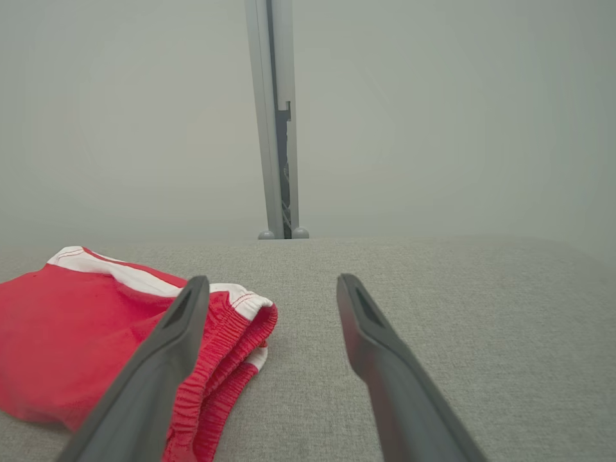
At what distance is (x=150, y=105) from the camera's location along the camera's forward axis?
586mm

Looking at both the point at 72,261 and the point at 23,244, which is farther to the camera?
the point at 23,244

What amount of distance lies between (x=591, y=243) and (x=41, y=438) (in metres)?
0.98

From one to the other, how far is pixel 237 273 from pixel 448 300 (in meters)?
0.20

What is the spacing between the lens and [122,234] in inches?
27.28

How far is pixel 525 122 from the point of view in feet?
2.07

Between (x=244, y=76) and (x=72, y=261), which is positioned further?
(x=244, y=76)

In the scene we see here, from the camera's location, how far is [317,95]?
1.983ft

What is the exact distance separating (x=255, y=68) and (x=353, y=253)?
40.9 cm

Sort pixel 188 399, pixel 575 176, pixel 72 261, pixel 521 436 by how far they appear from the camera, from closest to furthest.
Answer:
pixel 188 399, pixel 521 436, pixel 72 261, pixel 575 176

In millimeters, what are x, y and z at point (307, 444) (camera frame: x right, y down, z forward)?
(0, 116, 163)

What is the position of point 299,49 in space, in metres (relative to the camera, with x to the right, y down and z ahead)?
(-0.018, -0.313, 0.570)

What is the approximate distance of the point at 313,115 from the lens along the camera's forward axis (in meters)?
0.62

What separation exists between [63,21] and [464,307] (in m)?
0.74

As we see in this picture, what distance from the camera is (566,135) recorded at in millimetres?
643

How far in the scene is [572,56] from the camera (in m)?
0.58

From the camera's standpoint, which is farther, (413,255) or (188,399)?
(413,255)

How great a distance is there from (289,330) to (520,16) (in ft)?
2.08

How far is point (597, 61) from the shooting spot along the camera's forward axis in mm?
588

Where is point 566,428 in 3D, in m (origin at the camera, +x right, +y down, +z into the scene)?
(0.144, 0.111, 0.179)

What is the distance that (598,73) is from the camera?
1.956ft

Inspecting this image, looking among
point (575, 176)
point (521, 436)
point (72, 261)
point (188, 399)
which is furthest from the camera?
point (575, 176)

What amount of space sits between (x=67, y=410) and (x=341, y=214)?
0.61 m
